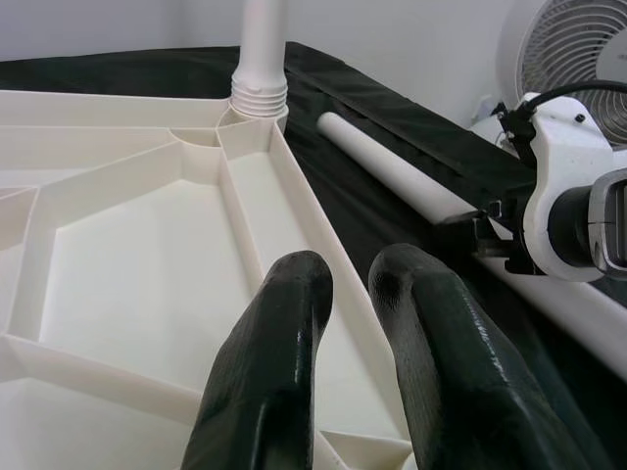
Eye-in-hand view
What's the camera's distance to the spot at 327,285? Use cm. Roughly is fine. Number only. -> 9
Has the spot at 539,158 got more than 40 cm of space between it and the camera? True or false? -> false
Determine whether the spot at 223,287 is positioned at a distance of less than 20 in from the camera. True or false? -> true
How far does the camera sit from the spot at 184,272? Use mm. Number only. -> 243
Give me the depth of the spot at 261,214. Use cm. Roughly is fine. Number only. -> 29
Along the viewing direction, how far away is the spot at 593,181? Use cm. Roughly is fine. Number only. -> 22
